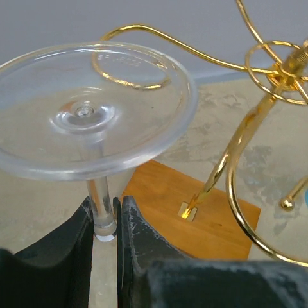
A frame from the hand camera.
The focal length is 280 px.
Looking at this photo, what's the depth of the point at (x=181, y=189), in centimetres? 46.2 cm
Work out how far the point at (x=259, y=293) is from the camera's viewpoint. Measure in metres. 0.033 m
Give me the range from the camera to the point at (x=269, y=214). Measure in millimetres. 479 mm
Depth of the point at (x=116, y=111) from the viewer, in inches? 4.4 in
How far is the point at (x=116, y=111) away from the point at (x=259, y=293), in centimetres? 9.1 cm
